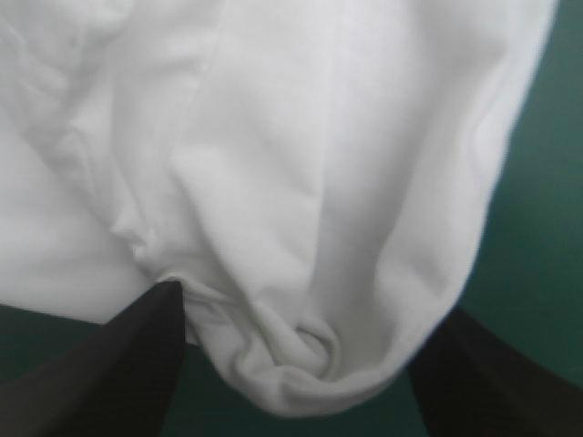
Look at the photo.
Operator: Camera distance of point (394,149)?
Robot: About 4.3 inches from the camera.
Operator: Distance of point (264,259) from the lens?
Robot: Around 4.3 inches.
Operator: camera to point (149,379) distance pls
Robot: The camera is 3.8 inches from point (149,379).
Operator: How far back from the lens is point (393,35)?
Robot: 3.9 inches, roughly.
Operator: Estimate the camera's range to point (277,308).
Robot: 4.5 inches from the camera.
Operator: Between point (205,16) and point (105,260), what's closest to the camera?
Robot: Closer: point (205,16)
